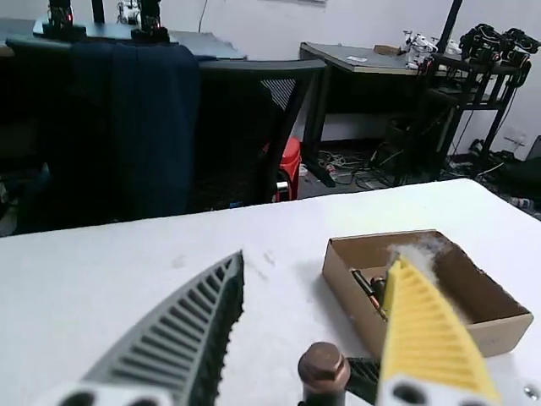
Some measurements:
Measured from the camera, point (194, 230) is 449 millimeters away.
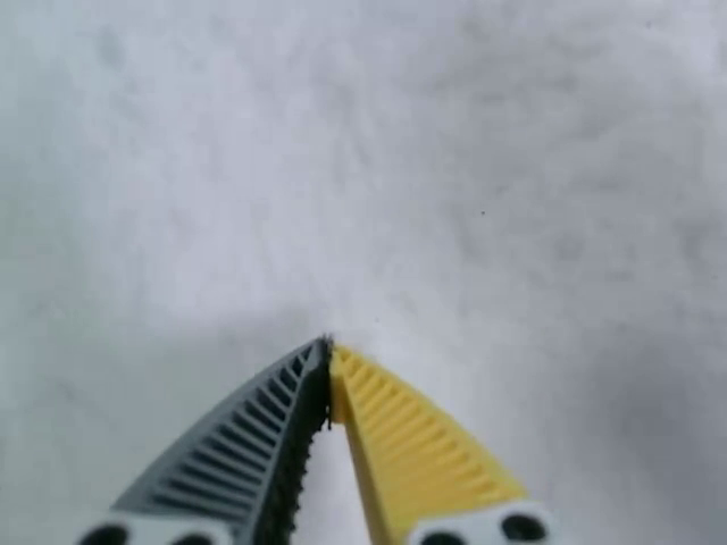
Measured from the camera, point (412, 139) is 138 millimeters away.
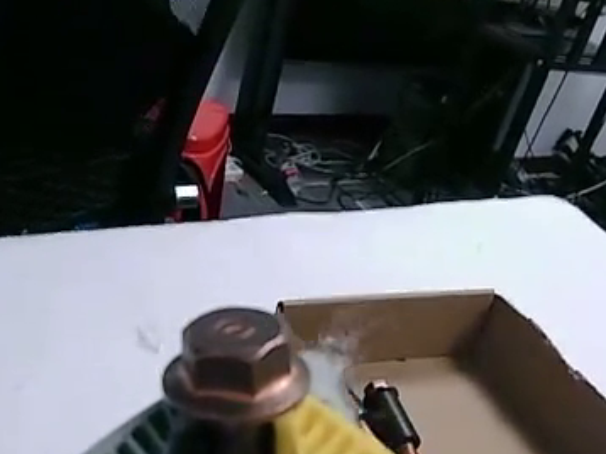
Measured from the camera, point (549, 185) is 2587 millimeters away.
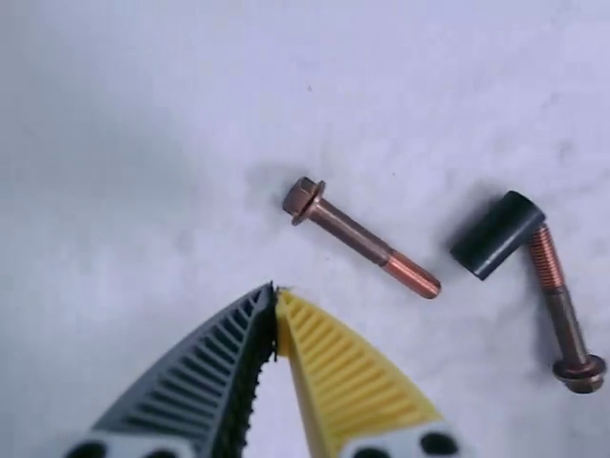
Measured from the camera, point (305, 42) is 151 millimeters away.
